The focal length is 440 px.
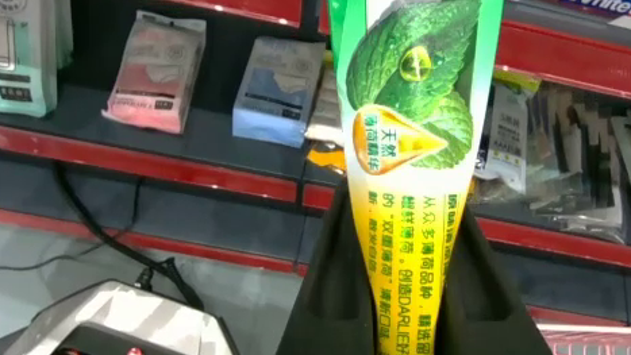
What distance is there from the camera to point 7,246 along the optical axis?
3.922 ft

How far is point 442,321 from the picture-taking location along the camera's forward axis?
0.274 feet

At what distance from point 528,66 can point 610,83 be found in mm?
74

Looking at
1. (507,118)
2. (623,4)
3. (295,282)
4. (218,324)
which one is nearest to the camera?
(623,4)

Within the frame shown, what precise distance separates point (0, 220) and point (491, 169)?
1.17 meters

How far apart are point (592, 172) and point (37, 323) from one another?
1.14 m

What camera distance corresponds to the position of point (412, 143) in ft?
0.21

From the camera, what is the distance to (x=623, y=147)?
763 mm

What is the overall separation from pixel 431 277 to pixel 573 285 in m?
1.24

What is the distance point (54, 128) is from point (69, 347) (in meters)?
0.47

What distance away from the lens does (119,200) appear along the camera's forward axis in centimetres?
113.7

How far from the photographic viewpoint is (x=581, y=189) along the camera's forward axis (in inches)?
27.74

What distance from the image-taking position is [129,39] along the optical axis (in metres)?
0.80

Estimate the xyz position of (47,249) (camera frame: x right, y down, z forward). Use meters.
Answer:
(-0.689, 0.188, 1.192)

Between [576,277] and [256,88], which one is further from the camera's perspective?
[576,277]

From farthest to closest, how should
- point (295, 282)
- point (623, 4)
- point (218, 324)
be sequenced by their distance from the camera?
point (295, 282) > point (218, 324) > point (623, 4)

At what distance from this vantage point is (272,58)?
79.1cm

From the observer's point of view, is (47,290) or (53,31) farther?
(47,290)

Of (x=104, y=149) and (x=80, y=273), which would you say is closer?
(x=104, y=149)

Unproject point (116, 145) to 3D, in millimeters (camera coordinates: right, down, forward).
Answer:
(-327, -52, 764)

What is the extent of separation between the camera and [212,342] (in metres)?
0.95

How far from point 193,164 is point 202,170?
17 mm

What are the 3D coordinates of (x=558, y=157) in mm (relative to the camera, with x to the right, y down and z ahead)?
(411, -35, 721)
